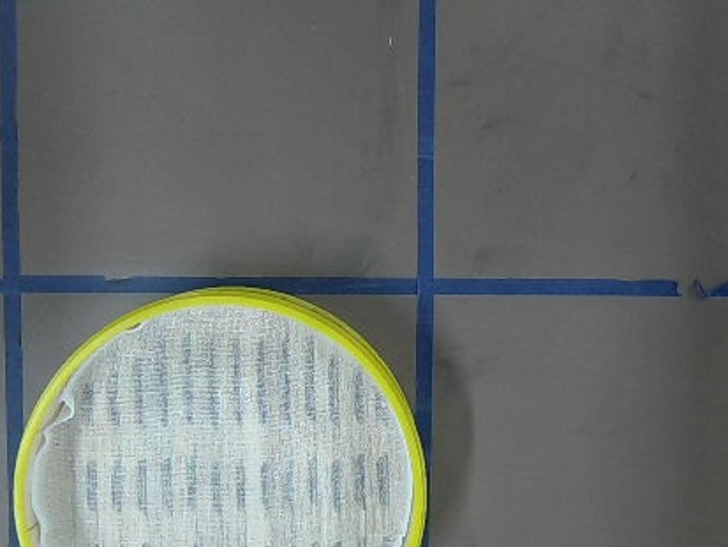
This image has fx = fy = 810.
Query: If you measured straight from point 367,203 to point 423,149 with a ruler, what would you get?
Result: 4.7 centimetres
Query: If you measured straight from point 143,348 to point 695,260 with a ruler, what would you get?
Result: 32.9 centimetres
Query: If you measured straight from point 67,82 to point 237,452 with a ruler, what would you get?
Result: 23.7 centimetres
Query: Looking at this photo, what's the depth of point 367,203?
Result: 49.0 centimetres
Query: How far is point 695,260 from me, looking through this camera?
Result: 48.7 centimetres
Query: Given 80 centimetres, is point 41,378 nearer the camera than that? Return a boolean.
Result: True
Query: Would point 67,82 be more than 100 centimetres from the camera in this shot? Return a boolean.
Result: False
